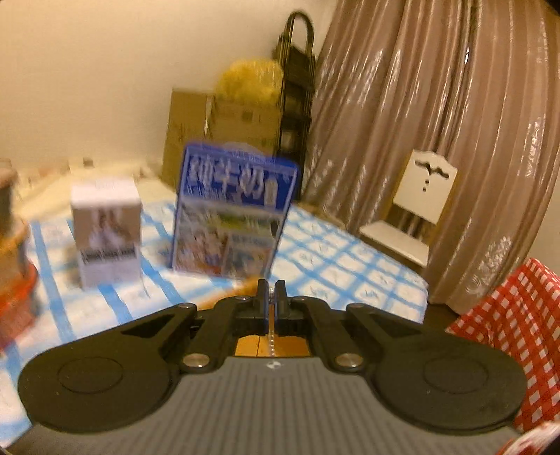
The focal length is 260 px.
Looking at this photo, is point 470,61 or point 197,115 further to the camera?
point 470,61

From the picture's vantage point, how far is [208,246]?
21.21 inches

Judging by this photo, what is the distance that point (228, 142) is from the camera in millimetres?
914

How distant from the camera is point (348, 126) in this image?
1.750 metres

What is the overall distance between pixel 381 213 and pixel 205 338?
1.791 metres

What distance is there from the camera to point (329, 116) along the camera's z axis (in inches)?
72.52

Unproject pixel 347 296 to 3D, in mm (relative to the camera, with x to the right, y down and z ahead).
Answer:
(188, 191, 636)

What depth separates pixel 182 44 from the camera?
103.5cm

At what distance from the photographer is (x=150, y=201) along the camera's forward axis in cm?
84.0

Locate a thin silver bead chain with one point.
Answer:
(270, 341)

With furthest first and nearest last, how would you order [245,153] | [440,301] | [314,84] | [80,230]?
1. [314,84]
2. [440,301]
3. [245,153]
4. [80,230]

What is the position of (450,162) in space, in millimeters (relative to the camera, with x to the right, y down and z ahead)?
(1118, -376, 1345)

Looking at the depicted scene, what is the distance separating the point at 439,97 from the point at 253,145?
50.53 inches

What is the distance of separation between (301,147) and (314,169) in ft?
0.653

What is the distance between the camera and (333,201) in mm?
1962

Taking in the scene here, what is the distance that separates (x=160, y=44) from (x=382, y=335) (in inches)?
54.38

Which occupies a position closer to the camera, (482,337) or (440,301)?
(482,337)

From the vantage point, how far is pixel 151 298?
452 mm
